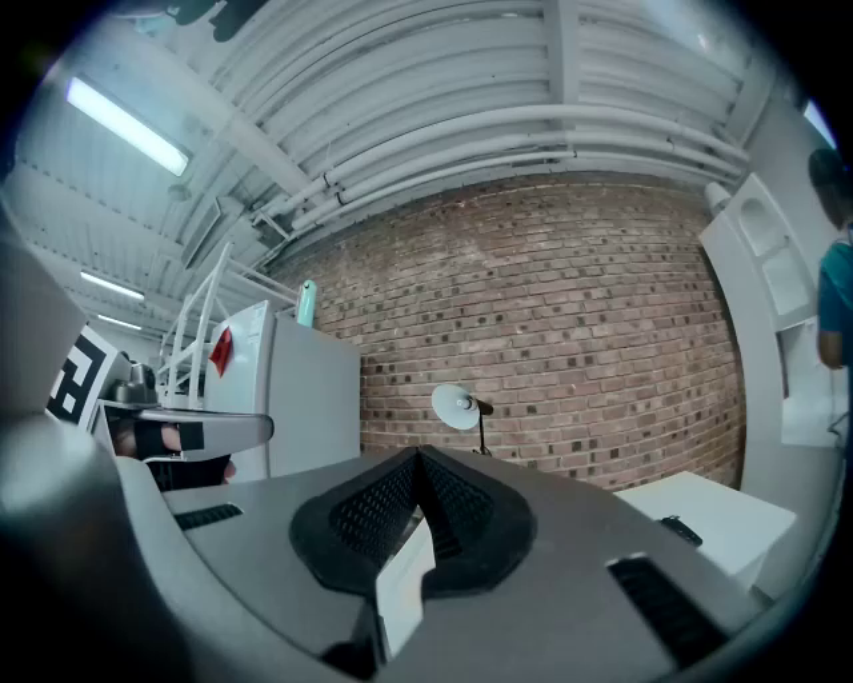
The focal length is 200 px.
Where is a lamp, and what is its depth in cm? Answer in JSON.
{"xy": [457, 408], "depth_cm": 57.8}
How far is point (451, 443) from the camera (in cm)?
82.7
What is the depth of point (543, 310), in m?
0.818
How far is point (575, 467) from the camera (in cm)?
63.9
